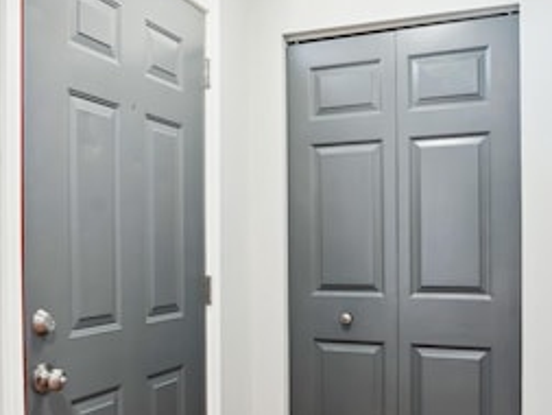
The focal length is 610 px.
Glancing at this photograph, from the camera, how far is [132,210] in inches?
73.8

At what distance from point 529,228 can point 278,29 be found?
1.28 meters

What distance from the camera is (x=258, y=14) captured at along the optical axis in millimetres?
2673

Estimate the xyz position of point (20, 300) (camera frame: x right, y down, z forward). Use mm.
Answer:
(-598, 220, 1410)

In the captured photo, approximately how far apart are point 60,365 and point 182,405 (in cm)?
64

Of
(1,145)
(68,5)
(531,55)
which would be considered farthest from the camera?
(531,55)

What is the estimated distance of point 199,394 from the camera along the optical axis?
7.16 feet

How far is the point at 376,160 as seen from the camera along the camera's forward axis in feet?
8.05

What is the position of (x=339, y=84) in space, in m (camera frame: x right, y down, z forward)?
(0.25, -0.48, 2.54)

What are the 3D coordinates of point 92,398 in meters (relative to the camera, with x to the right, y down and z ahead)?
(-0.52, 0.54, 1.67)

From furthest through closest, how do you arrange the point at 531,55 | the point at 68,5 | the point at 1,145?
the point at 531,55
the point at 68,5
the point at 1,145

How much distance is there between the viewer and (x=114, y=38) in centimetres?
183

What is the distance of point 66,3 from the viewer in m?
1.65

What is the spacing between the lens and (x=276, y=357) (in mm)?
2512

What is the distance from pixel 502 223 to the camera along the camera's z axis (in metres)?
2.26

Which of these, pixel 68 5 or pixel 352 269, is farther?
pixel 352 269

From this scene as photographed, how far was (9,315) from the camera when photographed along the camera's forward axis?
1376mm

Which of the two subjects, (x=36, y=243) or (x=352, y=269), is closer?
(x=36, y=243)

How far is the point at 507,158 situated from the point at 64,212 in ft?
5.09

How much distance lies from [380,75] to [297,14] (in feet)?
1.45

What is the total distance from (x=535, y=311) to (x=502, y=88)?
31.9 inches

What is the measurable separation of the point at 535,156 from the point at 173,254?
51.7 inches
